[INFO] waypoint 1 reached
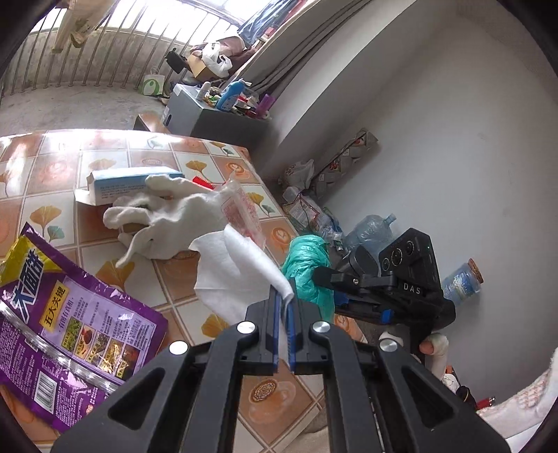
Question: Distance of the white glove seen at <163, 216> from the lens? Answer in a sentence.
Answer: The depth is 0.225 m.

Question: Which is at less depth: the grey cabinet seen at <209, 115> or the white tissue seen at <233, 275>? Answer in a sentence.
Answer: The white tissue sits closer.

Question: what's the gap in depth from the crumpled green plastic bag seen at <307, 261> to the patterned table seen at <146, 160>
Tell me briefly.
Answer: About 0.122 m.

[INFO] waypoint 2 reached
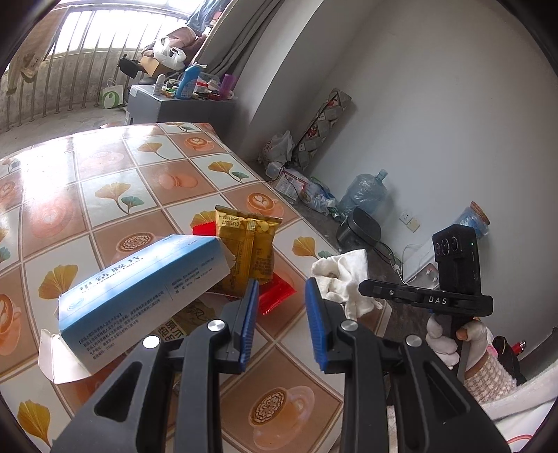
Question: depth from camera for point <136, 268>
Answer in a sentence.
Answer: That's 0.121 m.

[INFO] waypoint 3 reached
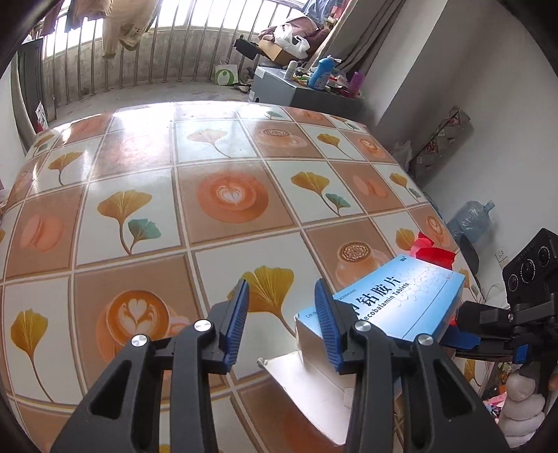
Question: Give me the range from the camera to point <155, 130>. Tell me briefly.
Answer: Close to 0.221 m.

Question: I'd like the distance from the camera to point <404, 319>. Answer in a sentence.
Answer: The depth is 0.097 m.

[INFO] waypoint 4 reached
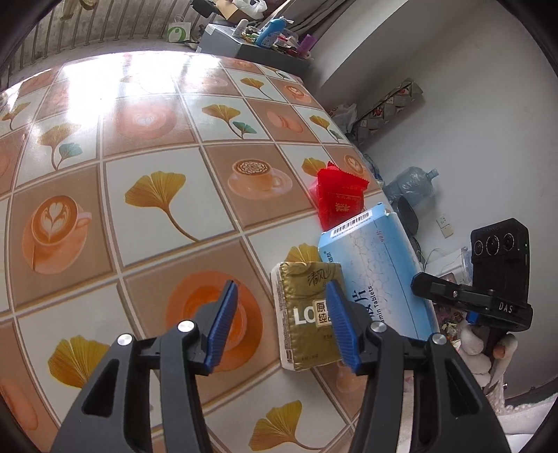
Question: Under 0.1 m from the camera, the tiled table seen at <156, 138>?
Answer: no

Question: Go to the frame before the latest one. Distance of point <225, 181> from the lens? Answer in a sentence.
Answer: Point <225, 181> sits about 0.200 m away.

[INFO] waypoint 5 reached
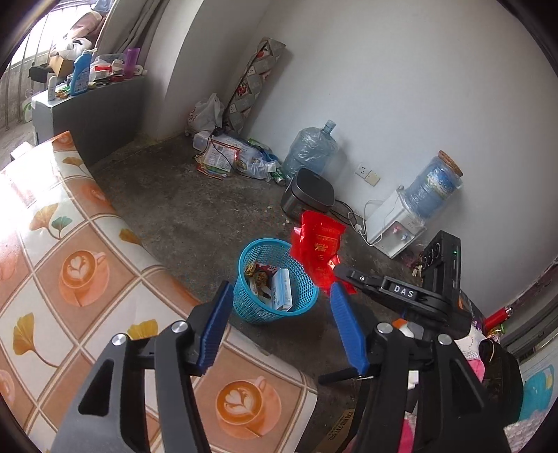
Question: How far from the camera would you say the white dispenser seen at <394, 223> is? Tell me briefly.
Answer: Looks like 1.247 m.

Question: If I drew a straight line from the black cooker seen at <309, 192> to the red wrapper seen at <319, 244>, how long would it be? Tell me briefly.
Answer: ~0.809 m

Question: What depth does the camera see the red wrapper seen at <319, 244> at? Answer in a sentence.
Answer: I'd say 0.263 m.

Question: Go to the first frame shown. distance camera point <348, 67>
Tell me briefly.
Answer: Looks like 1.003 m.

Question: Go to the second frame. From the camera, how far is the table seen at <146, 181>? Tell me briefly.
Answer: Maybe 0.255 m.

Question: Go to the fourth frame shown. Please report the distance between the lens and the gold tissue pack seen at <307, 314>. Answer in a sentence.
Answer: I'd estimate 0.136 m.

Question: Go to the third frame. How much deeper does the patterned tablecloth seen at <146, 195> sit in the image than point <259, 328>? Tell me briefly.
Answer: by 0.032 m

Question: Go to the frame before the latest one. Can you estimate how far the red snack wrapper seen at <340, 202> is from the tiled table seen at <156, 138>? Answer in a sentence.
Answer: They're about 0.202 m apart.

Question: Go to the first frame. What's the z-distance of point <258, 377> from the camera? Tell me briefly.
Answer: Approximately 0.220 m.

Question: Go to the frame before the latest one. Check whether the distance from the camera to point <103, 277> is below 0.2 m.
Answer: yes

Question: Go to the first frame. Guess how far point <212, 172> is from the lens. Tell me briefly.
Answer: 0.430 m, roughly.

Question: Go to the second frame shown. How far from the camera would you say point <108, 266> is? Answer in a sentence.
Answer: That's 0.156 m.

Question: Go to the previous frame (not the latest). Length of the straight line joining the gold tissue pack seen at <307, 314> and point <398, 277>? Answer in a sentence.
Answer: The distance is about 0.083 m.

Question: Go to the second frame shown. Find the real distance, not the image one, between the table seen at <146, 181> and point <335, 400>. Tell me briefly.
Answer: 0.353 m or so.

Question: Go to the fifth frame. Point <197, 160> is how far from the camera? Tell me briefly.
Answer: About 1.097 m.

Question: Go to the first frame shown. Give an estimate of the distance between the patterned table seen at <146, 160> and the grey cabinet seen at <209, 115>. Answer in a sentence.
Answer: That's roughly 0.718 m.

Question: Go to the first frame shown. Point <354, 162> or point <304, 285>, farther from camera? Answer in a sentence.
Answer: That would be point <354, 162>.

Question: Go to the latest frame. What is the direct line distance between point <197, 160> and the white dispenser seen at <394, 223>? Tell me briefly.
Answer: roughly 1.257 m

